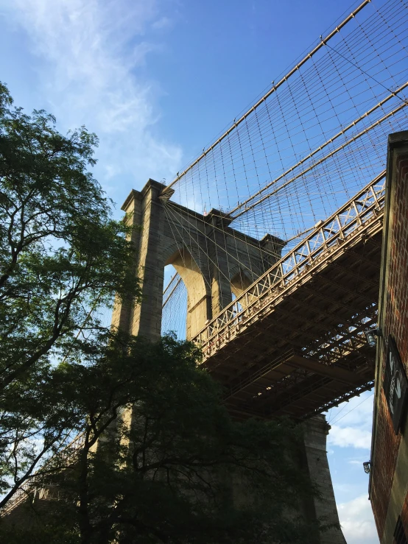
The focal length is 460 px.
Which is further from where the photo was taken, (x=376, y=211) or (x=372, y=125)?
(x=372, y=125)

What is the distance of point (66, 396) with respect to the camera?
948 centimetres

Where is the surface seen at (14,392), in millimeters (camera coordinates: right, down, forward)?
(-3724, 2372, 9086)

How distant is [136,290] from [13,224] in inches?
131

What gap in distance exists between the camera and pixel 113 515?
27.9 ft

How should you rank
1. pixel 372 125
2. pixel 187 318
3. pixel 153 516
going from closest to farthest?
pixel 153 516
pixel 372 125
pixel 187 318

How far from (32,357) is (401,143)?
7.54 meters

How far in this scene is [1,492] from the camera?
8.69m

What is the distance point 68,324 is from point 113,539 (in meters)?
4.52

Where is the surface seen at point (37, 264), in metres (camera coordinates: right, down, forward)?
(-3.70, -0.16, 10.31)

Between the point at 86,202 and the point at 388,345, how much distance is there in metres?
7.94

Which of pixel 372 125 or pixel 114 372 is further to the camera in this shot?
pixel 372 125

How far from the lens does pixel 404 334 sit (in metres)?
5.67

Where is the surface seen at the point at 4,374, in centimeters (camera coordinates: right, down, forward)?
(-400, 206, 929)

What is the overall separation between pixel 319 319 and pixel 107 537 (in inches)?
396

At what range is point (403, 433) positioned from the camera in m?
6.28

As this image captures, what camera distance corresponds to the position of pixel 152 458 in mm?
11977

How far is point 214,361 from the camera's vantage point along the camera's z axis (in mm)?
18391

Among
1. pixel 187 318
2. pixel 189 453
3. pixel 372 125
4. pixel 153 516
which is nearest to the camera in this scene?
pixel 153 516

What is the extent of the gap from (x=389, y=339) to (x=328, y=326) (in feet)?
32.3

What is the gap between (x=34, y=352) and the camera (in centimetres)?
987

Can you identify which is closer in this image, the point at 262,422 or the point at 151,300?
the point at 262,422

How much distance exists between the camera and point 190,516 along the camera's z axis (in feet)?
29.1
